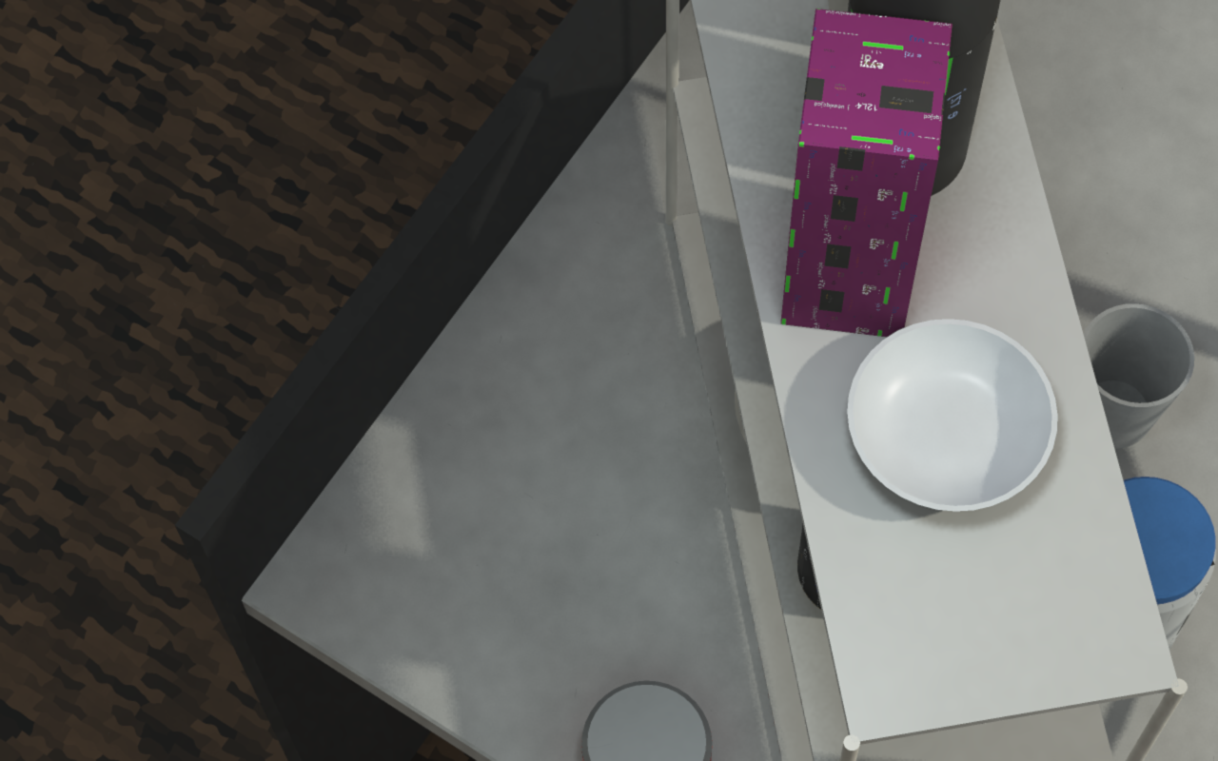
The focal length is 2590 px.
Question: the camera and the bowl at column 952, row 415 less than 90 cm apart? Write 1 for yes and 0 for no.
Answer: 0

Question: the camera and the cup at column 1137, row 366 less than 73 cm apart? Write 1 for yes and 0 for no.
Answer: 0

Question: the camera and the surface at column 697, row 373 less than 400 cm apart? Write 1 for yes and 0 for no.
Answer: 1

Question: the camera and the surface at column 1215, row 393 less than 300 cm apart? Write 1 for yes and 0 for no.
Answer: 1

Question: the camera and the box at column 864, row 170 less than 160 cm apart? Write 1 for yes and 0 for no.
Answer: 1

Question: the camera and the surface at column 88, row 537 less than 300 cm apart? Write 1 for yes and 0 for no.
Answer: 1

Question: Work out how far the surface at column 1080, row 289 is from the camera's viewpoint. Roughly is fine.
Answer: 184 cm, roughly.

